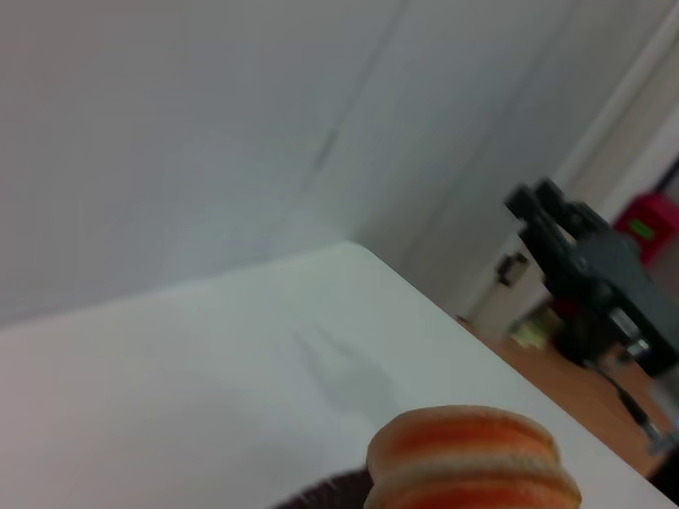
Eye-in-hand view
The photo places the point at (x=80, y=241) at a depth of 52.2 cm.
distance from the point at (x=641, y=307) to the point at (x=448, y=23) is roughly 38.8 cm
Of the two, the point at (x=382, y=131) and the point at (x=641, y=307), the farther is the point at (x=382, y=131).
Along the camera's viewing axis, the point at (x=197, y=157) is 56.1 cm out.
Comparing how far the point at (x=5, y=134) and the point at (x=448, y=23) are from the camera, the nearer is the point at (x=5, y=134).
The z-distance from the camera to the point at (x=281, y=294) is 73.4 cm.
As the crow flies, the point at (x=80, y=241) to the point at (x=197, y=157) is 10.5 cm.
